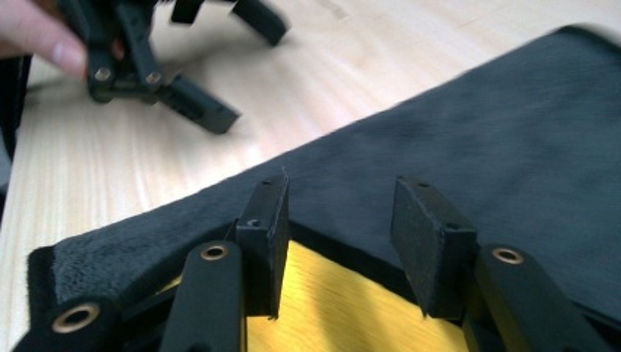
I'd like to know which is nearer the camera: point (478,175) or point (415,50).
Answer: point (478,175)
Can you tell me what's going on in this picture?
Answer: A pair of open black gripper jaws is over a yellow surface and a dark cloth on a pale wooden table, with another black mechanism and part of a hand at the upper left.
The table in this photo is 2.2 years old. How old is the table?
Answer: 2.2 years old
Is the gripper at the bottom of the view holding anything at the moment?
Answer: No, there is nothing gripped between its jaws.
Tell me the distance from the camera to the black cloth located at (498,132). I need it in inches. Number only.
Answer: 6.2
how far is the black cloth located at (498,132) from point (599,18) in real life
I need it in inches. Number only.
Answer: 5.4
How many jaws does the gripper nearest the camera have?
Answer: It has two jaws.
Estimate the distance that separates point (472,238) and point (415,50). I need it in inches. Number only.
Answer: 7.2
